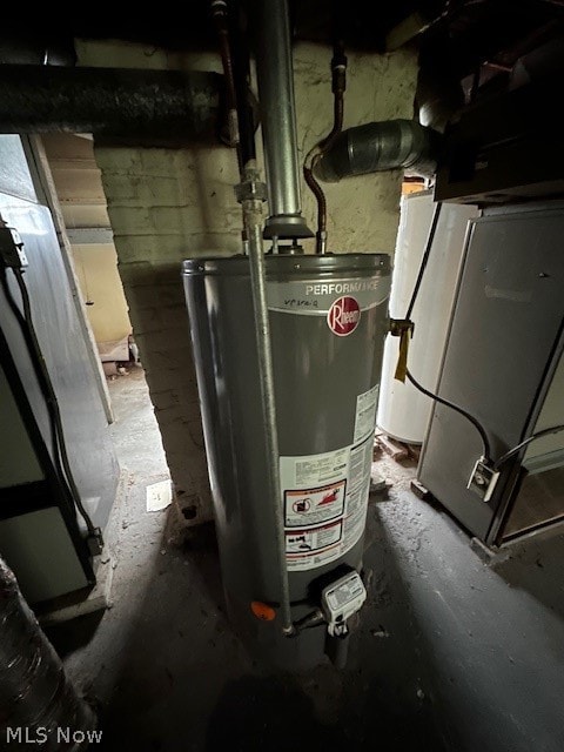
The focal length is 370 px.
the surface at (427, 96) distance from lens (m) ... 1.55
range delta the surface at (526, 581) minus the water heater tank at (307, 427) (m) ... 0.72
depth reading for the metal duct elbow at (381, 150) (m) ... 1.26
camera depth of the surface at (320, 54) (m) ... 1.37
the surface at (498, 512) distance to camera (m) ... 1.70
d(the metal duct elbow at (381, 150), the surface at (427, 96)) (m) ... 0.57
